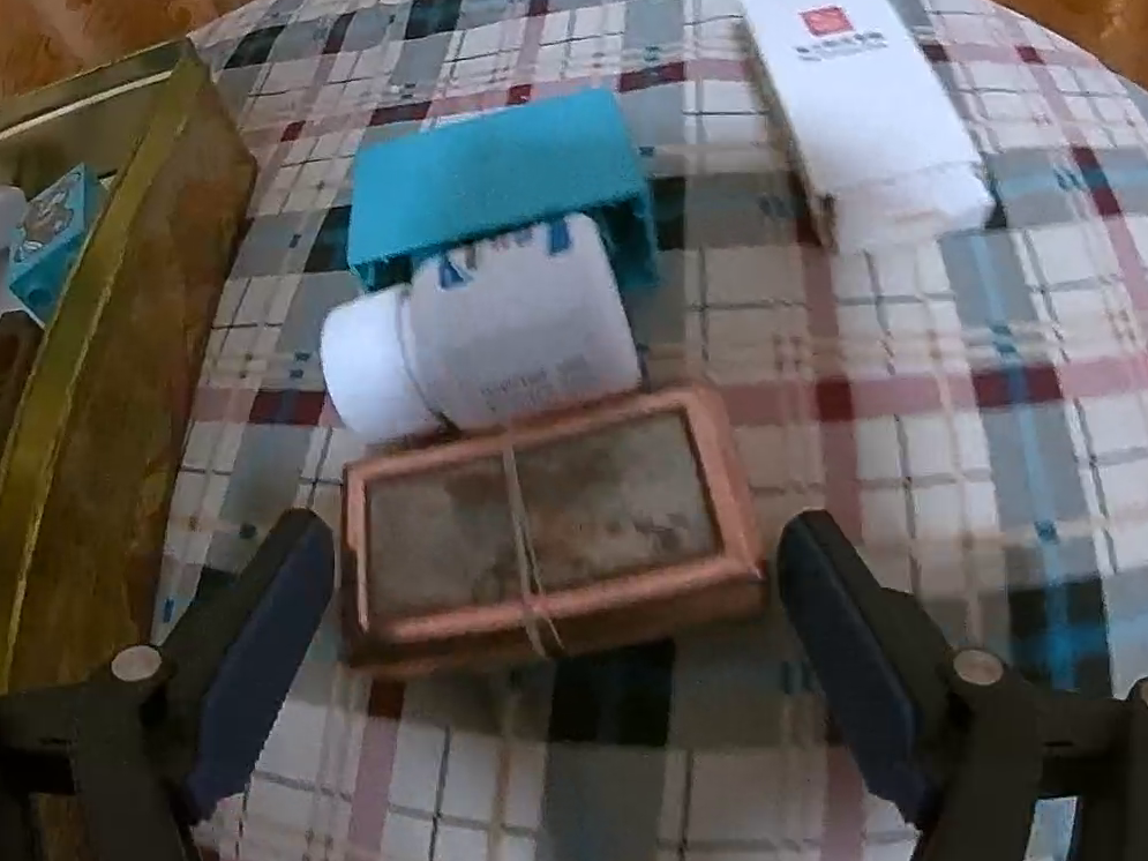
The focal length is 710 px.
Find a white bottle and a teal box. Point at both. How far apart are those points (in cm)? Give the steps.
White bottle: at (502, 329), depth ≈ 12.2 cm
Teal box: at (54, 230), depth ≈ 16.5 cm
Offset in the image plane ≈ 13.7 cm
Depth offset = 16.5 − 12.2 = 4.3 cm
Straight-line distance = √(offset in the image plane² + depth offset²) = √(13.7² + 4.3²) = 14.4 cm
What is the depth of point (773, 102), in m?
0.17
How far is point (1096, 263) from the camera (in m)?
0.13
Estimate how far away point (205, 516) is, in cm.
14.8
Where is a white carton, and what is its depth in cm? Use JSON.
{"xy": [887, 162], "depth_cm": 13.5}
